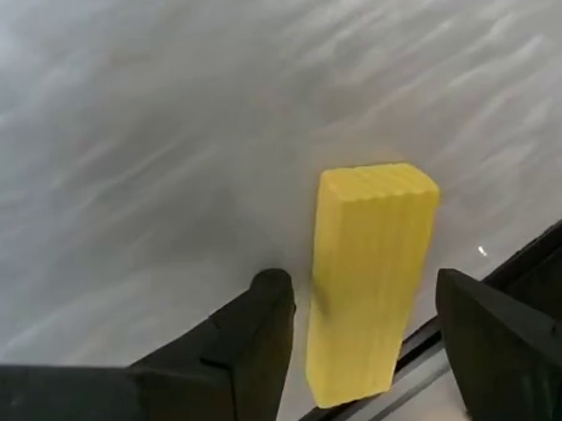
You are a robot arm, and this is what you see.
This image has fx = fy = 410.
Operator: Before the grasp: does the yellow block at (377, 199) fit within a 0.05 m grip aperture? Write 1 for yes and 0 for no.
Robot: 1
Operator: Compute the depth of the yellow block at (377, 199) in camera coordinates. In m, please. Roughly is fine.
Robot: 0.08 m.
